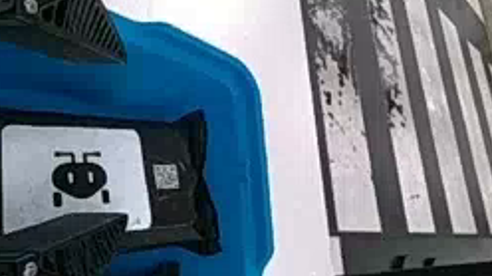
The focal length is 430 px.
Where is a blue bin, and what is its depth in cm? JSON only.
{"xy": [179, 78], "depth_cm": 25.2}
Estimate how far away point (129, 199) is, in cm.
21.4
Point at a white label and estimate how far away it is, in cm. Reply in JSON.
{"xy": [74, 167], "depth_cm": 19.8}
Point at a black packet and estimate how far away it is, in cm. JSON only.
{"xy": [34, 165], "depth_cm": 18.5}
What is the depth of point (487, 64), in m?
5.47
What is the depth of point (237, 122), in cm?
26.2
